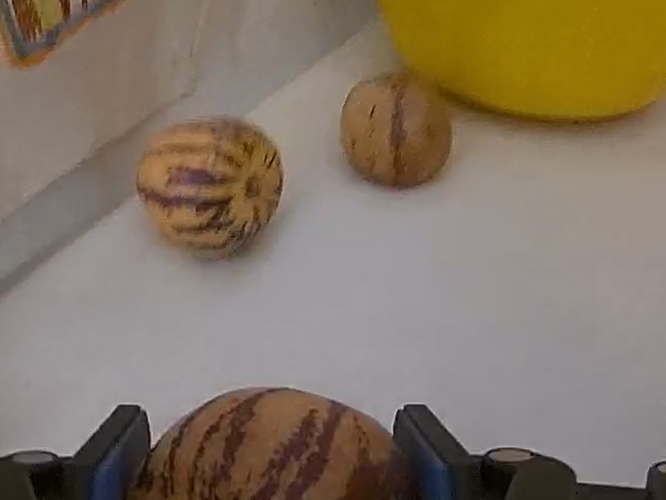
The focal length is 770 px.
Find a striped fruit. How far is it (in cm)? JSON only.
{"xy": [208, 180], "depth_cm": 26.3}
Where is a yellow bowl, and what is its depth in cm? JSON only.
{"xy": [513, 30], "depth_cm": 31.1}
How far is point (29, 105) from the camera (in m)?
0.249
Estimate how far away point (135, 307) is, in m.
0.266
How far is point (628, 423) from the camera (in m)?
0.214
